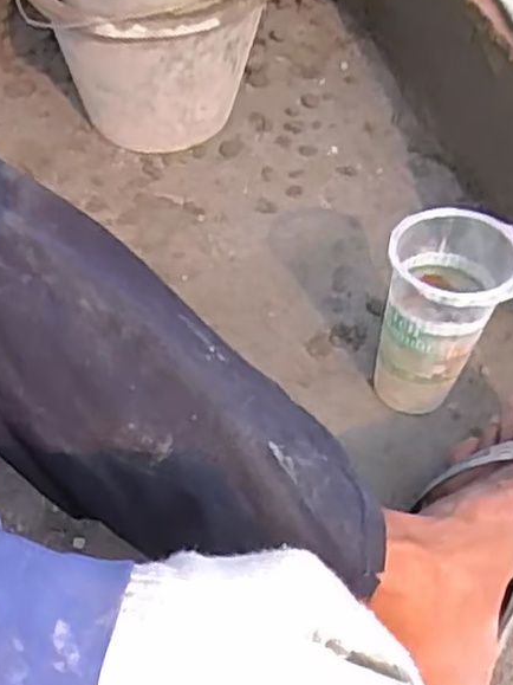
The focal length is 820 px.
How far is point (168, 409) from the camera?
444mm

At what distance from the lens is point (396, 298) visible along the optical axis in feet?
2.083

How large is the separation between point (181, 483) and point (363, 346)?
0.333 metres

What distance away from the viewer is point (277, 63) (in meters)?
0.994

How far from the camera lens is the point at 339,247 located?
0.828 metres

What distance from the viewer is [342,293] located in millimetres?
796

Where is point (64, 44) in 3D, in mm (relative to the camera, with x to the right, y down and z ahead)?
(-182, -272, 784)

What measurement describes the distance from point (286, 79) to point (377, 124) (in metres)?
0.118

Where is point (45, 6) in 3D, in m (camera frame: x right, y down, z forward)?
(-0.191, -0.295, 0.754)

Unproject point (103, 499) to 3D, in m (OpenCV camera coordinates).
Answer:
(-0.087, 0.090, 0.452)

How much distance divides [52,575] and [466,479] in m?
0.383

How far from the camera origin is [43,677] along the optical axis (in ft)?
0.862

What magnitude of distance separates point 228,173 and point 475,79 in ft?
0.802

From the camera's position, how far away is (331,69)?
100.1 cm

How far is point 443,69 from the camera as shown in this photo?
0.924 meters

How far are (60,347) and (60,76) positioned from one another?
0.623 meters

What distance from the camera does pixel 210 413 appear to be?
45.5 centimetres
